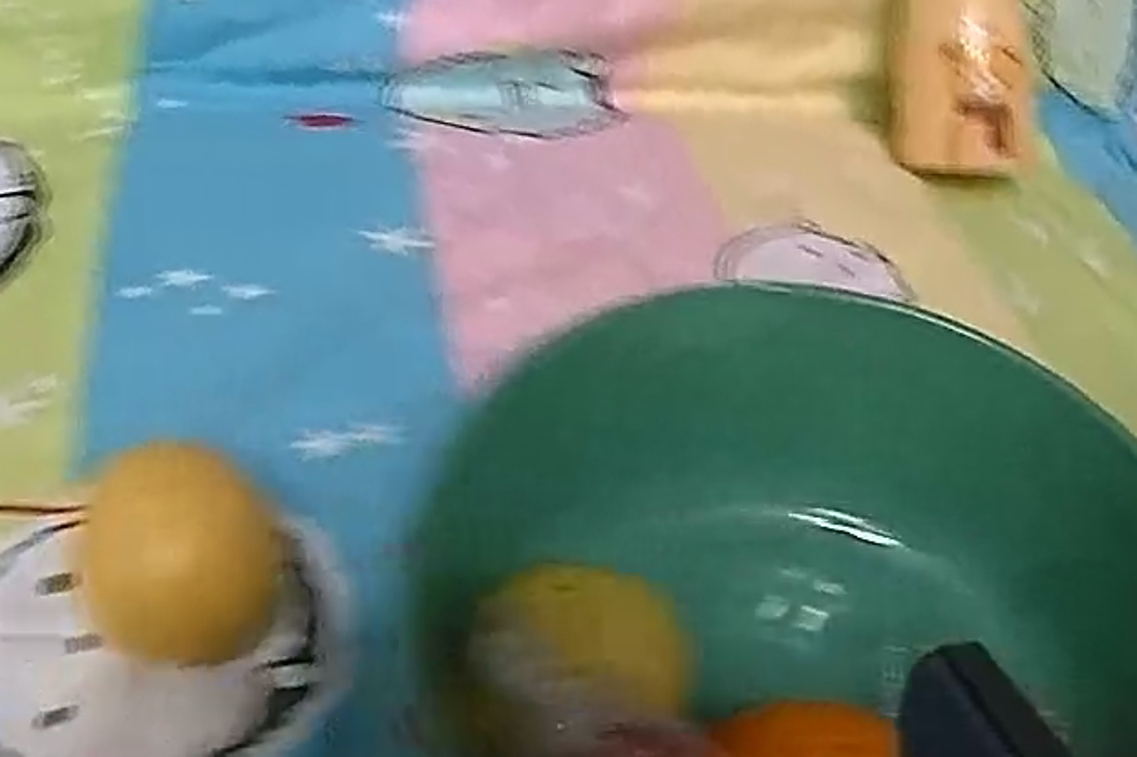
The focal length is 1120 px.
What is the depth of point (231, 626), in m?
0.262
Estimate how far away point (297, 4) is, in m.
0.488
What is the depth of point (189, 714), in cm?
26.3
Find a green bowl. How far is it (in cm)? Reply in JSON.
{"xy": [852, 489], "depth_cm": 31.3}
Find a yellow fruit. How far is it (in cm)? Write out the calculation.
Position in the image: (181, 554)
Edge pixels: (180, 443), (180, 664)
Size in pixels = 664 − 443 = 221 px
Actual size ≈ 5.4 cm
Depth = focal length × actual size / size in pixels = 1120 × 5.4 / 221 = 27.4 cm
